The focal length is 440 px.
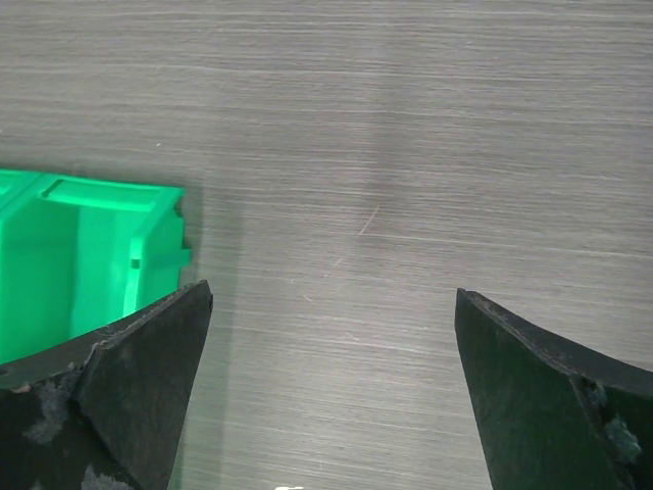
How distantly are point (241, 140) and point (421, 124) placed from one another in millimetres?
148

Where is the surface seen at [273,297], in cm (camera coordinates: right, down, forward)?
(-4.4, 4.4, 37.2)

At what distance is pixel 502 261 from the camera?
1.116 ft

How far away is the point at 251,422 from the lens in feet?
1.25

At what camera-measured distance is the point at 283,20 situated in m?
0.36

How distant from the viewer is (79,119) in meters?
0.39

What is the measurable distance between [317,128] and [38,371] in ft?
1.01

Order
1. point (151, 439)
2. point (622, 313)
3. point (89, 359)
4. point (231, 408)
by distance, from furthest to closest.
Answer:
point (231, 408)
point (622, 313)
point (151, 439)
point (89, 359)

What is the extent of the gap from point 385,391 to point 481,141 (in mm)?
214

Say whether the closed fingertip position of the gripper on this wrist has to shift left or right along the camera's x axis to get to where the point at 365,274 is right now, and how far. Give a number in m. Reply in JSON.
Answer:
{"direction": "right", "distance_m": 0.031}

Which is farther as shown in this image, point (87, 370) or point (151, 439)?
point (151, 439)

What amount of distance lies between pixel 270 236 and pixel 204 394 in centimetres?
15.2

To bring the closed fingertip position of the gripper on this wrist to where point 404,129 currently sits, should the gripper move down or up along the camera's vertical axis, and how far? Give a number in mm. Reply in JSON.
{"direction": "up", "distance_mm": 109}

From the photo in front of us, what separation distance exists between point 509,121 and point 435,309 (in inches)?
6.17

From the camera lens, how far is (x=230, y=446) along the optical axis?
386 millimetres

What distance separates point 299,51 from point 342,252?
0.547ft

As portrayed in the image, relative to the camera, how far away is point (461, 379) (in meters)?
0.35

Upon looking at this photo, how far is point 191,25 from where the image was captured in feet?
1.22

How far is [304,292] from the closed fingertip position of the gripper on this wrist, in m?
0.22

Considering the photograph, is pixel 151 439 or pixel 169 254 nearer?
pixel 151 439

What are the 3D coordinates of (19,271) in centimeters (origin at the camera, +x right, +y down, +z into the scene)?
(-23.5, 2.0, 34.2)

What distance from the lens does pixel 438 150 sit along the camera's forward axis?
0.34 metres

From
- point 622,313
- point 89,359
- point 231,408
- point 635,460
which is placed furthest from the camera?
point 231,408

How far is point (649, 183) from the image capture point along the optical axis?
320 millimetres

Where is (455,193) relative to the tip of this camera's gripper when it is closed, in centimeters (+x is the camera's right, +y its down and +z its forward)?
(10.0, -5.8, 19.4)

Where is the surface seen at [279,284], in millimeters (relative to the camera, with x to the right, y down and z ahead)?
(-39, 33, 371)
